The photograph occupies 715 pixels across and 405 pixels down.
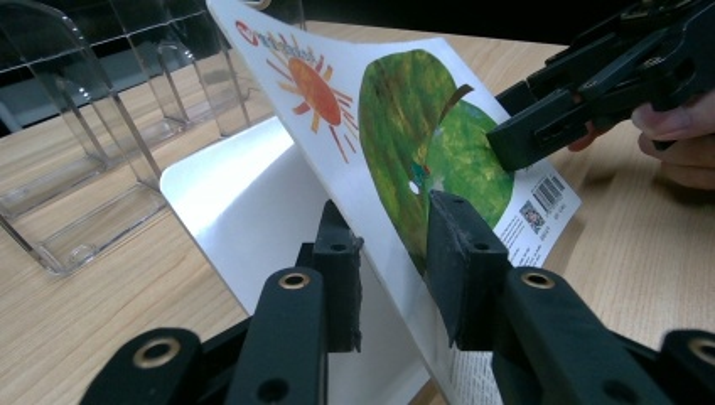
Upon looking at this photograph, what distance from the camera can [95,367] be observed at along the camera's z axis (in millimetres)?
174

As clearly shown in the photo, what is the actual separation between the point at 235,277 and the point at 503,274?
10.0cm

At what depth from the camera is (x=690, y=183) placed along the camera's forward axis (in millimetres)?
214

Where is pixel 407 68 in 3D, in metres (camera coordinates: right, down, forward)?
(0.023, -0.063, 0.172)

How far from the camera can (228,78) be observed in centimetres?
27.9

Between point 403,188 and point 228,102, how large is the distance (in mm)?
222

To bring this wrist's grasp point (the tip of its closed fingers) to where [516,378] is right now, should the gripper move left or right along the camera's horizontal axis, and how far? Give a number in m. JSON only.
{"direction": "right", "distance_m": 0.020}

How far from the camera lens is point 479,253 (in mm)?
72

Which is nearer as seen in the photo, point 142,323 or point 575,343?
point 575,343

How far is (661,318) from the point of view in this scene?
0.546ft

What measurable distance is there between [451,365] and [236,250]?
90 mm

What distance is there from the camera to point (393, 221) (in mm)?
103

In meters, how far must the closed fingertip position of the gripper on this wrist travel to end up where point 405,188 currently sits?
0.018

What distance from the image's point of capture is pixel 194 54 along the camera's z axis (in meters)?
0.279

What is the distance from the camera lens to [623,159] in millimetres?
260

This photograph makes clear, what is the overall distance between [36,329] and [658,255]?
33.3 centimetres

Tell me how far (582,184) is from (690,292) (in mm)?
88

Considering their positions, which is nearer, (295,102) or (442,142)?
(295,102)

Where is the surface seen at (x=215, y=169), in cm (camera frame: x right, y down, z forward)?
(-6.1, -1.4, 15.7)

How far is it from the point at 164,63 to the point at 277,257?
9.34 inches

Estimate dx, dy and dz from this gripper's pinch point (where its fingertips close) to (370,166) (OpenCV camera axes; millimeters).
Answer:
(-6, -18, -3)

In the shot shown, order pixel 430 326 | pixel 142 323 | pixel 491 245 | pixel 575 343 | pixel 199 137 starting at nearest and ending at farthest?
pixel 575 343 < pixel 491 245 < pixel 430 326 < pixel 142 323 < pixel 199 137

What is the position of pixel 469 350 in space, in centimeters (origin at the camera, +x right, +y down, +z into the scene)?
(2.5, 3.2, 8.0)

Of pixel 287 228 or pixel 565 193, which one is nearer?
pixel 287 228

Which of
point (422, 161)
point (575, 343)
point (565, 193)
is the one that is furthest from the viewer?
point (565, 193)

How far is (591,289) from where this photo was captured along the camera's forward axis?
0.597 feet

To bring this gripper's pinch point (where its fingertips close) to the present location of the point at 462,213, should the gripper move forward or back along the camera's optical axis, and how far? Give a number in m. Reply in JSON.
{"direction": "back", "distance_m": 0.024}
